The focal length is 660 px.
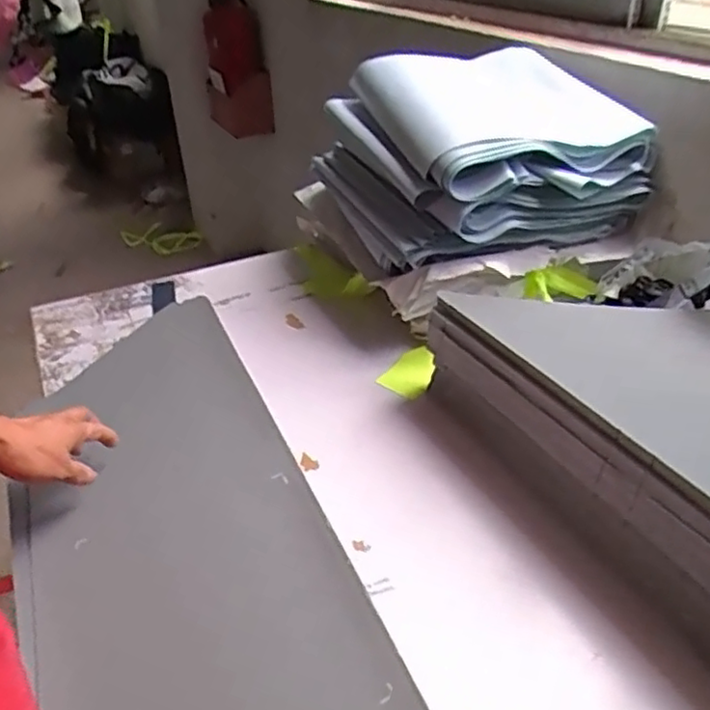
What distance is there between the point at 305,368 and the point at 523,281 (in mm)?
327

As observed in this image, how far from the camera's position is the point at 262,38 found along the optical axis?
1.968 m

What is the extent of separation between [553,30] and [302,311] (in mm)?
700

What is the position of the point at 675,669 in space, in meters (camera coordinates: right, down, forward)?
(0.275, 0.270, 0.567)

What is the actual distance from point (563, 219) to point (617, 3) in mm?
432

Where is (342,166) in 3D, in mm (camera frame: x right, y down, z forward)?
(-19, -294, 1033)

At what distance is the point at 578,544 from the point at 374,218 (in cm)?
49.5

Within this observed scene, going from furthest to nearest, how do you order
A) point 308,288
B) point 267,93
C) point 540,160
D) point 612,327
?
1. point 267,93
2. point 308,288
3. point 540,160
4. point 612,327

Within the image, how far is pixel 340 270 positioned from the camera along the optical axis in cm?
111.9

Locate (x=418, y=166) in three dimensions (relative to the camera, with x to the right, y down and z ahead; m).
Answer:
(0.080, -0.238, 0.837)

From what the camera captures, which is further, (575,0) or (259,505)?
(575,0)

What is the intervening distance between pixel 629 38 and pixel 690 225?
0.323 m

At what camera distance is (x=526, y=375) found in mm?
657

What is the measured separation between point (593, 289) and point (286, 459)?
0.533 m

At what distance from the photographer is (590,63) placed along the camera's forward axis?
1038mm

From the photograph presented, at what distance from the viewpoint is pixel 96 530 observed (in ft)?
2.088

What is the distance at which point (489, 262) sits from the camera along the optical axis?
0.889m

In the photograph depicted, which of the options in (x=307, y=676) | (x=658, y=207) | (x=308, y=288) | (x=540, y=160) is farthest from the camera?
(x=308, y=288)

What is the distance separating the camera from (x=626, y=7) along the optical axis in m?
1.086

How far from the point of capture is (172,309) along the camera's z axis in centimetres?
100.4

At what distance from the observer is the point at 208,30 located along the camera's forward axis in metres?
2.079

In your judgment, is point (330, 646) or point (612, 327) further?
point (612, 327)
